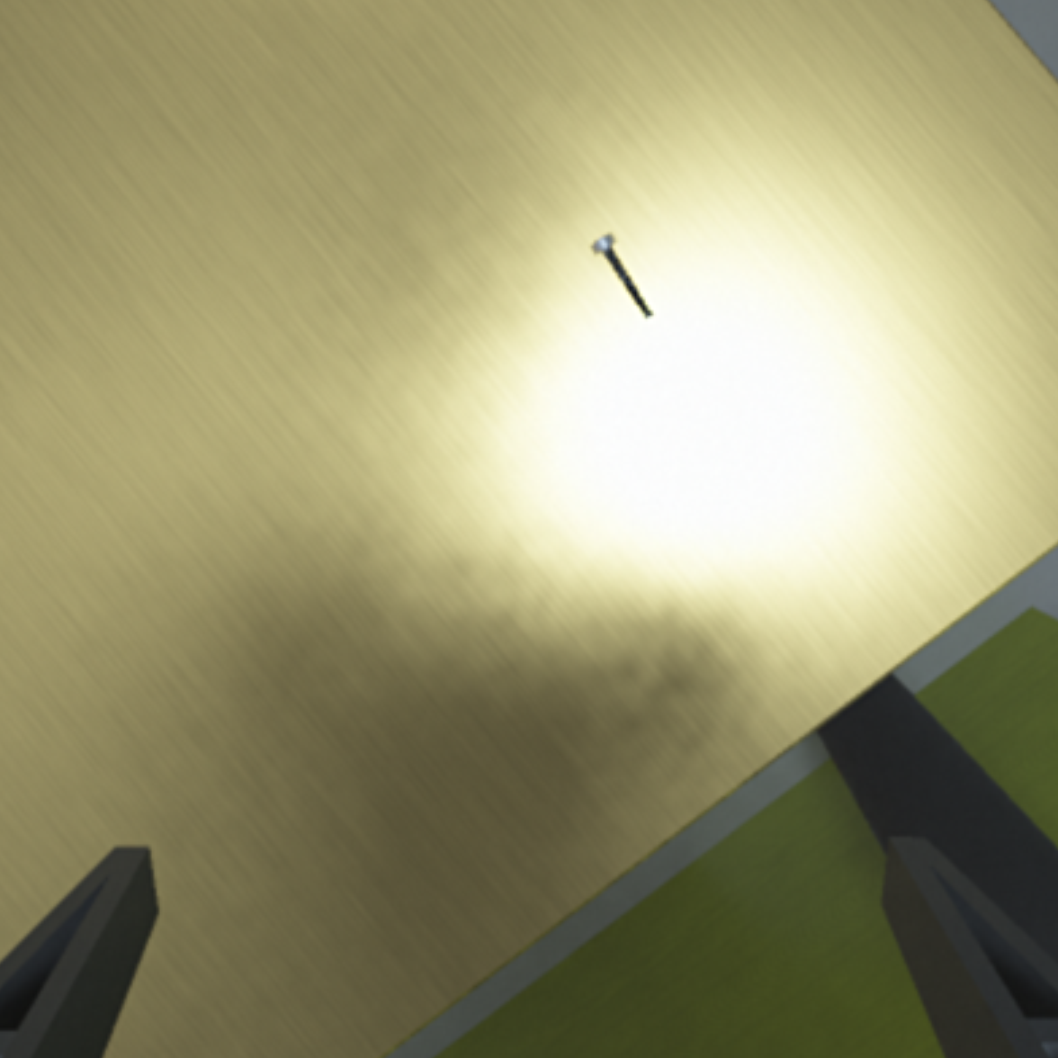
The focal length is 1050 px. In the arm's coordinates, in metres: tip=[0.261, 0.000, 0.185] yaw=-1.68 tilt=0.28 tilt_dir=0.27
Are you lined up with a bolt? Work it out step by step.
Bolt: at (622, 273)
Going straight down, the gripper lands at: (594, 539)
Gap right in the picture ~ 0.011 m
Gap up in the picture ~ 0.097 m
Picture right, in the arm's axes = (cos(yaw), sin(yaw)) = (cos(-1.68), sin(-1.68)) = (-0.109, -0.994)
Picture up, in the arm's axes = (-sin(yaw), cos(yaw)) = (0.994, -0.109)
Move = gap right * picture right + gap up * picture up = 0.011 * (-0.109, -0.994) + 0.097 * (0.994, -0.109) = (0.095, -0.022) m
Goal = tip + move = (0.261, 0.000) + (0.095, -0.022) = (0.356, -0.022) m
Length of the move = sqrt(0.095**2 + (-0.022)**2) = 0.098 m
Lined up (within 0.02 m)? 0.098 >= 0.02, so no
